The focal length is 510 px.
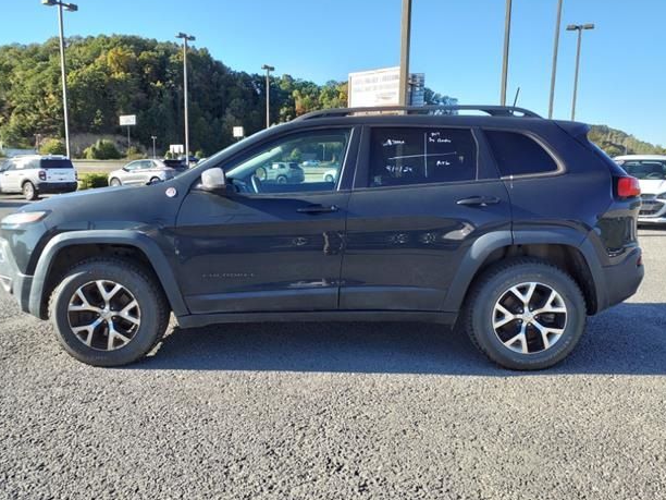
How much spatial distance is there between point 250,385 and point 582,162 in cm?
286

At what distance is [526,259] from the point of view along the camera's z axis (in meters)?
3.77

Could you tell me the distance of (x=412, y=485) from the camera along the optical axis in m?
2.42

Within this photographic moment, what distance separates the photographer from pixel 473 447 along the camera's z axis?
276 cm

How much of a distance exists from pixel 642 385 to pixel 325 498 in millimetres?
2491

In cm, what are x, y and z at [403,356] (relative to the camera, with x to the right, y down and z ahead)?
(55, 83, 401)

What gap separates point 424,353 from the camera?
409 centimetres

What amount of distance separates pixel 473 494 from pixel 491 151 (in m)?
2.37

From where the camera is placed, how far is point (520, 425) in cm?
298

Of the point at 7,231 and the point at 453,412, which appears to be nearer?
the point at 453,412

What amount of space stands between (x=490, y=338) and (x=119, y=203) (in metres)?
2.83

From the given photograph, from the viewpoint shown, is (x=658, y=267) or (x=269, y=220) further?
(x=658, y=267)

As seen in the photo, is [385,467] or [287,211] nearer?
[385,467]

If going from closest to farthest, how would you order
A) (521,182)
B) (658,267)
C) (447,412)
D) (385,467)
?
(385,467)
(447,412)
(521,182)
(658,267)

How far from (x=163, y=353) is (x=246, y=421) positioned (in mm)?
1337

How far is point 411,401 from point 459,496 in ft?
3.04

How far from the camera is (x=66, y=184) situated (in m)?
19.5

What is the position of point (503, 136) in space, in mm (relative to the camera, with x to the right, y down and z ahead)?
(1265, -842, 3804)

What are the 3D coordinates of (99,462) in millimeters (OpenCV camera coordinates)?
(-1185, 1077, 2598)

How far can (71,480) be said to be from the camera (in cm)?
245

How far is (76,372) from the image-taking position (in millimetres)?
3679

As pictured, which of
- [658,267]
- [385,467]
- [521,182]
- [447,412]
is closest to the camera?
[385,467]

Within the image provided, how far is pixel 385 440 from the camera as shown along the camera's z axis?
9.19 feet
